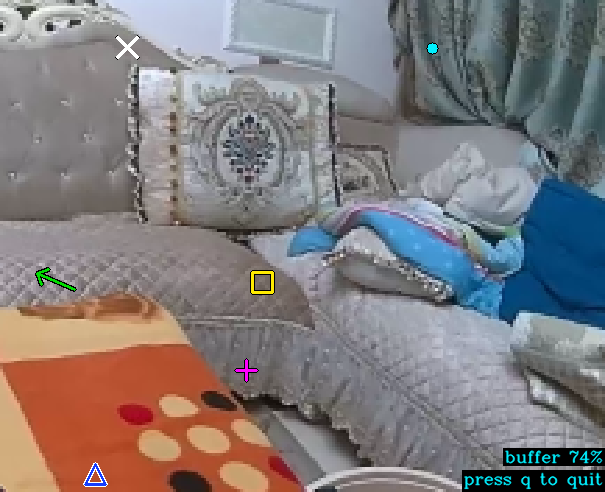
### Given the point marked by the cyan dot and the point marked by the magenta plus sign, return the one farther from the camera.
point marked by the cyan dot

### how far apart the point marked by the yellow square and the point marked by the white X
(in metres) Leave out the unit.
0.97

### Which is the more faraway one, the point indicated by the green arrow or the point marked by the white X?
point marked by the white X

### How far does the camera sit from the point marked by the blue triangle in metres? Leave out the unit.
0.31

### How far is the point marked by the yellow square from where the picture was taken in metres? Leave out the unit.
1.30

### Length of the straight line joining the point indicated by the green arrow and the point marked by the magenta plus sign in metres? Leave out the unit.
0.56

